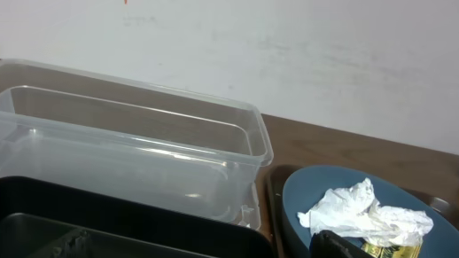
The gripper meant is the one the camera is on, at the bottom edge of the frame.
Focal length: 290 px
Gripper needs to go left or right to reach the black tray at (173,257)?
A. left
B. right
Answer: A
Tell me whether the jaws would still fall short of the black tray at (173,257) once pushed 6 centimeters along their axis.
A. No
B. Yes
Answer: B
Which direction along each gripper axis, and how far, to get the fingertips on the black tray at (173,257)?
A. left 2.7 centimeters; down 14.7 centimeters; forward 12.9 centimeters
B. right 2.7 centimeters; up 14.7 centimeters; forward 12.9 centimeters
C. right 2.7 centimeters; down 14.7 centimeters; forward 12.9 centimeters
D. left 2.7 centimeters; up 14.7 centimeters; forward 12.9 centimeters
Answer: A
